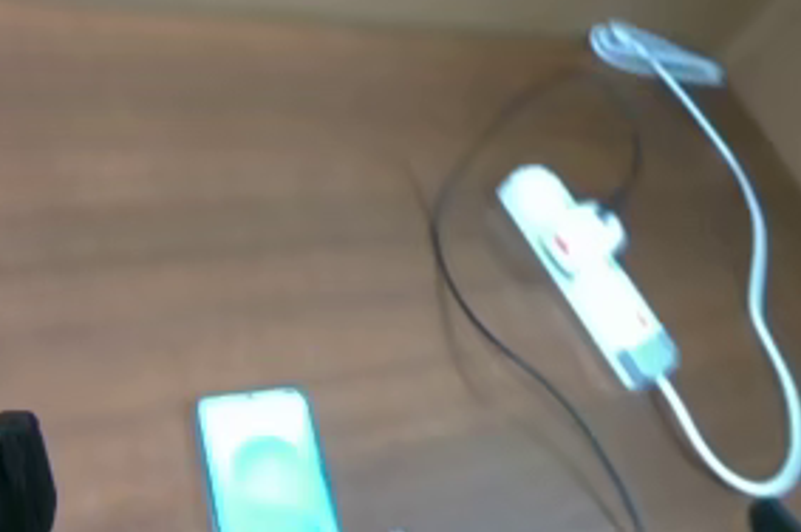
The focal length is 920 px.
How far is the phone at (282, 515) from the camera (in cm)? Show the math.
Physical size: about 7.0 cm
Endpoints: (212, 527), (332, 507)
Size in pixels = sqrt((332 - 212)^2 + (527 - 507)^2) = 122 px
Distance from the camera = focal length * physical size / size in pixels = 920 * 7.0 / 122 = 52.8 cm
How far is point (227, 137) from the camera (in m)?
0.69
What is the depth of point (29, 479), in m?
0.09
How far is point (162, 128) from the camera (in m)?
0.66
